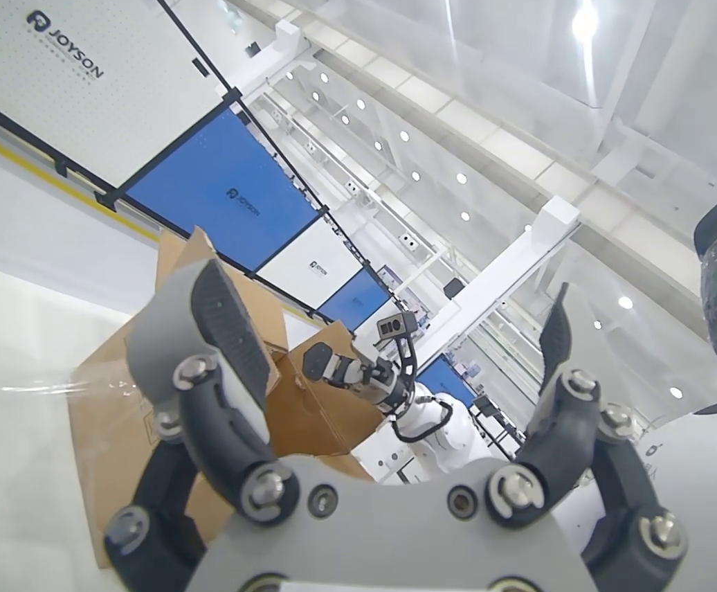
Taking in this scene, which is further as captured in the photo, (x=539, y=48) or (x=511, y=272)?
(x=511, y=272)

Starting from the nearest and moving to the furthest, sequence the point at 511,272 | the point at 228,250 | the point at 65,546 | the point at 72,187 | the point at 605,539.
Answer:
the point at 605,539 → the point at 65,546 → the point at 72,187 → the point at 228,250 → the point at 511,272

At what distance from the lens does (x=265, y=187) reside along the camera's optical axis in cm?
286.1

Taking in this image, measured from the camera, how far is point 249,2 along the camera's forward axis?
732.8 cm

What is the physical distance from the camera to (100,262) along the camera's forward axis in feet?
6.053

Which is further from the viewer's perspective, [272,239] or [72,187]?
[272,239]

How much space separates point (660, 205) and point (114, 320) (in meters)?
6.798

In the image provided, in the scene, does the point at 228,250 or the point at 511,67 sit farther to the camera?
the point at 511,67

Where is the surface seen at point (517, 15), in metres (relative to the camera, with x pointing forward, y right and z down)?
(4.145, 2.276, -4.085)

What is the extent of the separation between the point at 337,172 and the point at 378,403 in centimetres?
814.5

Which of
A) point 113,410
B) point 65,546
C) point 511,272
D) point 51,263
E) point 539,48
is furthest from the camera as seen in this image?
point 511,272

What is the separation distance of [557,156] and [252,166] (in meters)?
5.313

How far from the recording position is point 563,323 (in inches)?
3.80

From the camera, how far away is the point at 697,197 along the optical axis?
13.420 feet

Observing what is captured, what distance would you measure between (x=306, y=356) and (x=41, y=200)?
6.876ft

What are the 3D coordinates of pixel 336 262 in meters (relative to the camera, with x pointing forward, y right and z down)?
(4.216, -0.266, -0.423)

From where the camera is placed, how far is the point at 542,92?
474.6cm

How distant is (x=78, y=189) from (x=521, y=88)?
5.999 m

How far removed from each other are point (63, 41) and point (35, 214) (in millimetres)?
893

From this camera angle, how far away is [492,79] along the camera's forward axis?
523.7 centimetres

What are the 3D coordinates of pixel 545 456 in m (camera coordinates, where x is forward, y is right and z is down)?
(0.064, 0.037, 0.032)

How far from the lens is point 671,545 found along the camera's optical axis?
0.054m

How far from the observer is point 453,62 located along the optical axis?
552.2cm
